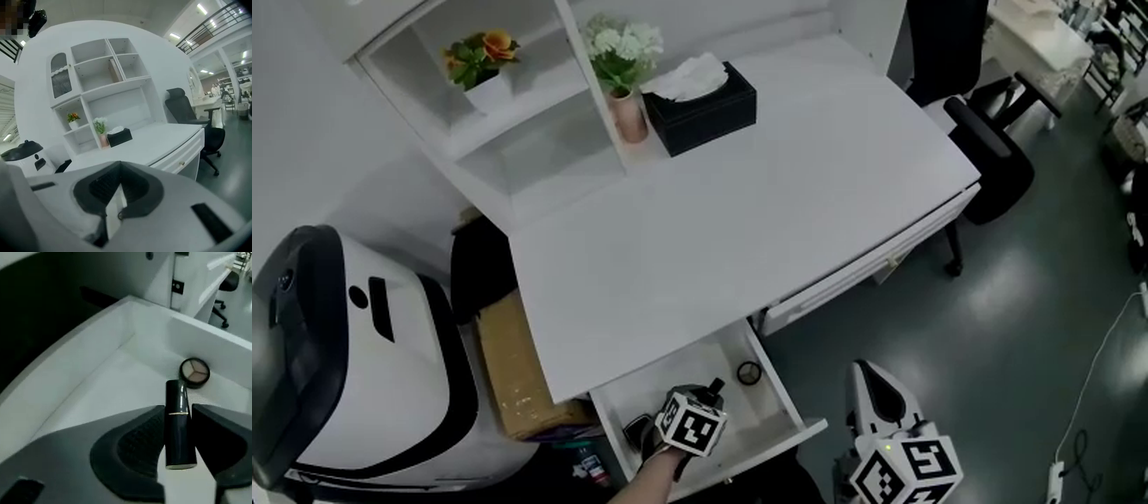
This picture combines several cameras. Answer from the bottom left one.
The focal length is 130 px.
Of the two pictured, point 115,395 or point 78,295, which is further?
point 78,295

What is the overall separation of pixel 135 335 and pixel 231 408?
0.219 metres

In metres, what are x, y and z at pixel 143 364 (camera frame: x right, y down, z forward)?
(0.028, -0.023, 0.222)

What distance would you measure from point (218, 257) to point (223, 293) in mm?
1765

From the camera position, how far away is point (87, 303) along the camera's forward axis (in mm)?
364

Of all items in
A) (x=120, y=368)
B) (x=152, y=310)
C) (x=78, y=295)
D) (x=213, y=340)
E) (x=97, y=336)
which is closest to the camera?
(x=213, y=340)

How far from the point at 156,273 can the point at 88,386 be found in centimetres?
20.7

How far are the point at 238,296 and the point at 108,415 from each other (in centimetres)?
217.2

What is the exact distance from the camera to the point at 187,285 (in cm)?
14.7

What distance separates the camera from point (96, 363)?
23.3 cm

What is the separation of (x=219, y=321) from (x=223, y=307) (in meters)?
0.297

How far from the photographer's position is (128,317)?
21.9 cm

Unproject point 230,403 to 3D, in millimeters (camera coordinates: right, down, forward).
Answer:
(149, 48, 154)

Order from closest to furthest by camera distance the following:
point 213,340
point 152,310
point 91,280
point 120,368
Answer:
point 213,340 < point 152,310 < point 120,368 < point 91,280

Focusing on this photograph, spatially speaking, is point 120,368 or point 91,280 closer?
point 120,368

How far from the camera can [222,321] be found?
0.915m

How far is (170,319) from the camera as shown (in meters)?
0.167

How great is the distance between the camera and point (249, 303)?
3.304ft

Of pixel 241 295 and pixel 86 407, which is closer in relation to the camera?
pixel 86 407

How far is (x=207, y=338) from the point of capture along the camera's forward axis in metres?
0.144

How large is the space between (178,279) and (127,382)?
0.599ft

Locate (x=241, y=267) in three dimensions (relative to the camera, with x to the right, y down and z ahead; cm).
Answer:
(288.3, -291.7, 166.6)

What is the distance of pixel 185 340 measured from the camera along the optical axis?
0.575ft
